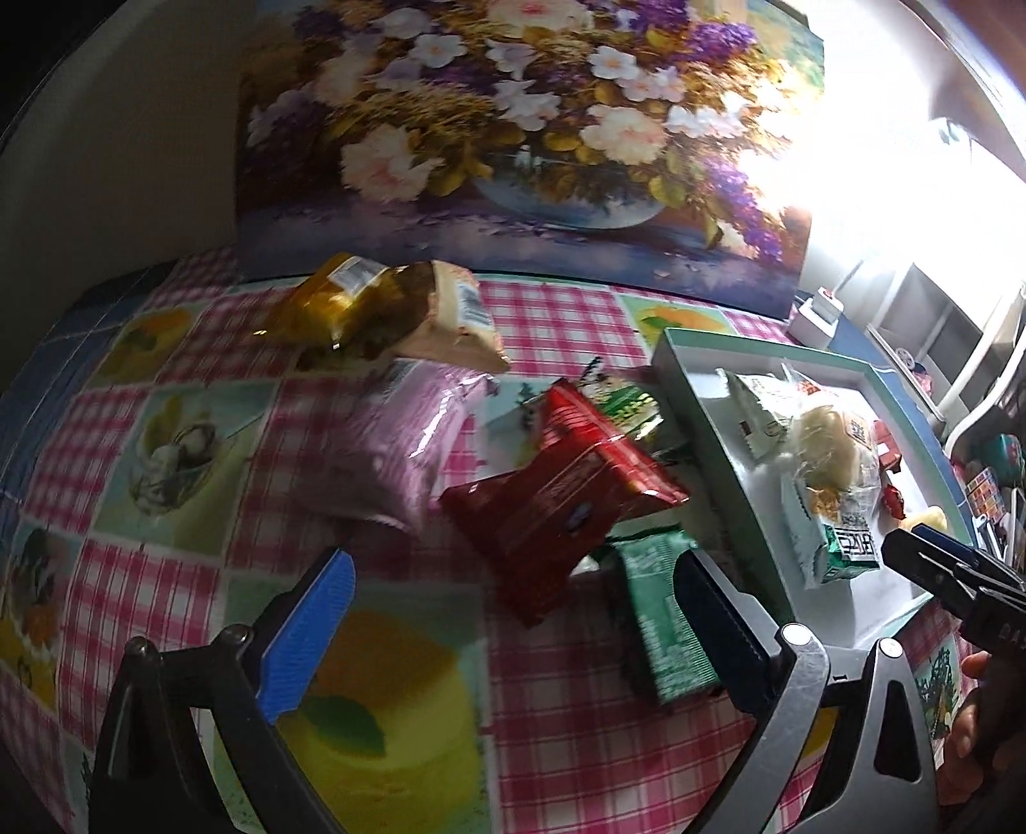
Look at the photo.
If a waterline drawn on the image rose steadily from its bottom edge, which of the pink packet at (390, 453) or the flower painting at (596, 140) would it reach last?
(A) the flower painting (B) the pink packet
A
Sorting the pink packet at (390, 453) and the flower painting by pixel row counted from the top, smallest first, which ends up first in the list: the pink packet at (390, 453) or the flower painting?
(A) the pink packet (B) the flower painting
B
The flower painting is not as close as the pink packet at (390, 453) to which side edge of the photo, left or right?
(A) right (B) left
B
For someone opposite the camera, to bring the flower painting closer to the pink packet at (390, 453), should I say move it to your right or left?
(A) right (B) left
A
